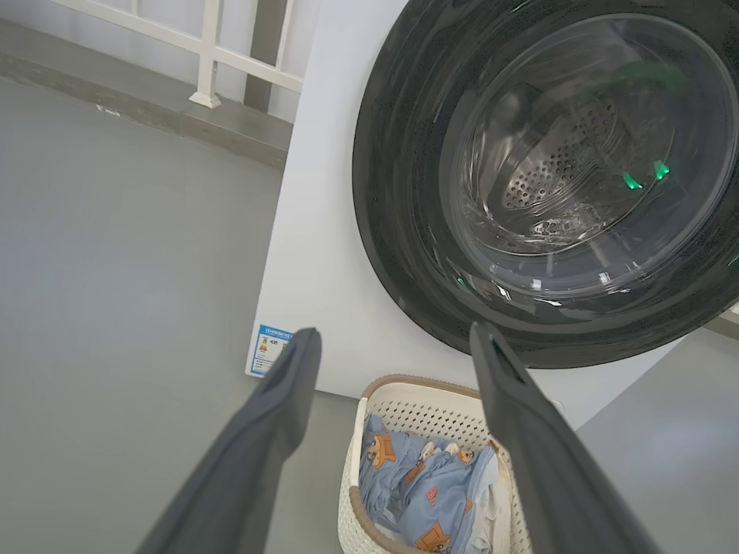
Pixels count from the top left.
The camera depth at pixel (362, 371) is 54.5 centimetres.
Depth-wise, of pixel (37, 462) and pixel (412, 125), the nearer is pixel (412, 125).
Pixel (381, 194) appears at a camera distance of 35.0 centimetres.
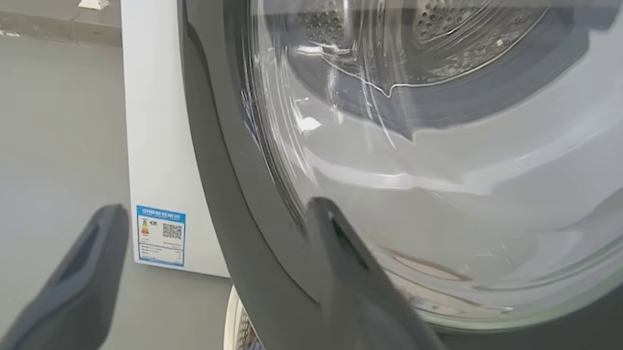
The camera depth at pixel (17, 169) is 69.8 centimetres.
Depth-wise, of pixel (37, 233) and pixel (41, 164), the nearer is pixel (37, 233).
Pixel (8, 294) appears at a camera distance of 53.2 centimetres.
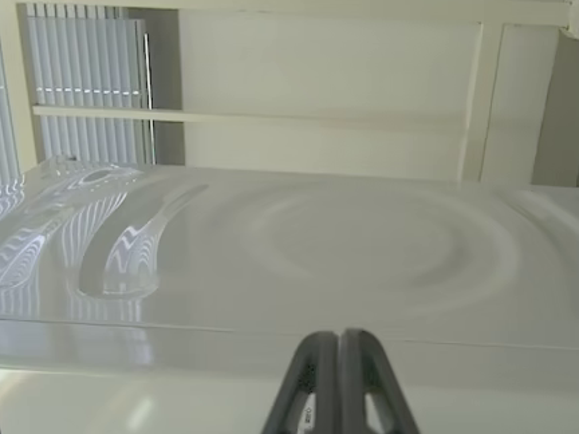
The camera depth at pixel (165, 375) is 34.9 centimetres.
Depth-wise, of pixel (388, 235) and pixel (287, 26), the nearer is pixel (388, 235).
Pixel (184, 110) appears at a camera distance of 113.0 centimetres.
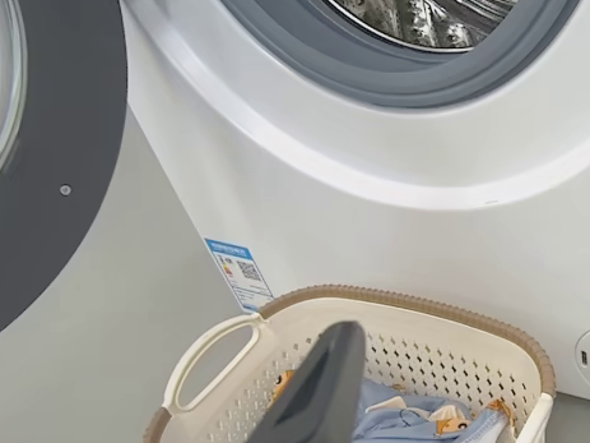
The camera depth at pixel (574, 332) is 43.5 centimetres.
Depth-wise, of pixel (450, 268) and pixel (171, 101), the nearer is pixel (450, 268).
Pixel (179, 222) appears at a camera distance of 100.6 centimetres.
